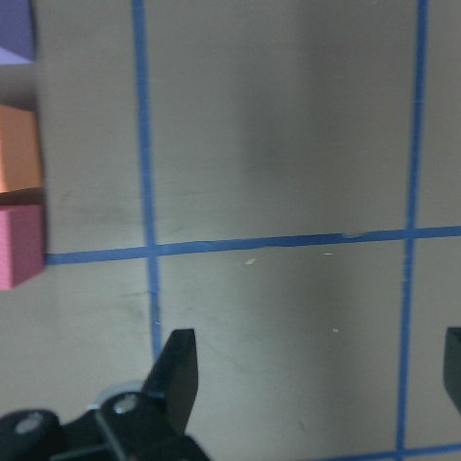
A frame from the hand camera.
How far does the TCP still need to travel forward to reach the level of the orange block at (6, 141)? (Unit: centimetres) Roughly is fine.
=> Along the tool axis, the orange block at (6, 141) sits beyond the tool tip by 18 centimetres.
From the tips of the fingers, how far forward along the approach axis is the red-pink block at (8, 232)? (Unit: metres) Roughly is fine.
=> The approach-axis offset between the TCP and the red-pink block at (8, 232) is 0.17 metres.
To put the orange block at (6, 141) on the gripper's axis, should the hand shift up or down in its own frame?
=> To aim directly at the orange block at (6, 141), the end effector must shift, in its own frame, up.
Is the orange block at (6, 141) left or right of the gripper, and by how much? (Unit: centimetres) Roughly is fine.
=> Laterally, the orange block at (6, 141) lies away from the gripper tips by 22 centimetres left.
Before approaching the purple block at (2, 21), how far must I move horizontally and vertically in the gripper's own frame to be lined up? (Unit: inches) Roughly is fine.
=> The sideways and vertical offset from the gripper's axis to the purple block at (2, 21) is 8 inches left and 6 inches up.
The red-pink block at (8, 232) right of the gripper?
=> no
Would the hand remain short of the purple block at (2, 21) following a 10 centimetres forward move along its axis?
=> yes
